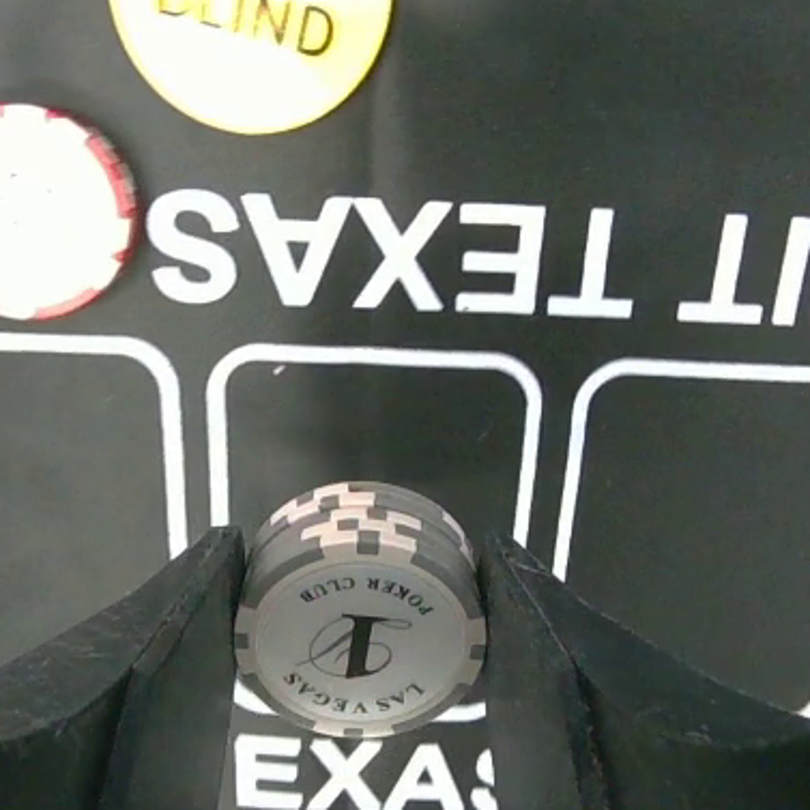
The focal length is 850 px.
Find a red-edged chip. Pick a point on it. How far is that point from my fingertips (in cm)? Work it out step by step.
Where the fingertips would meet: at (361, 548), depth ≈ 14.9 cm
Red-edged chip: at (26, 196), depth ≈ 15.9 cm
Ahead = object depth - fingertip depth = 15.9 - 14.9 = 1.0 cm
Right of the fingertips ≈ -6.4 cm
Down from the fingertips ≈ -6.5 cm
Straight-line distance = √(ahead² + right² + down²) = √(1.0² + (-6.4)² + (-6.5)²) = 9.2 cm
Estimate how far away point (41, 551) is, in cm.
19.7
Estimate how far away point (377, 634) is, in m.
0.128
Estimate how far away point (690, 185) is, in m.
0.165
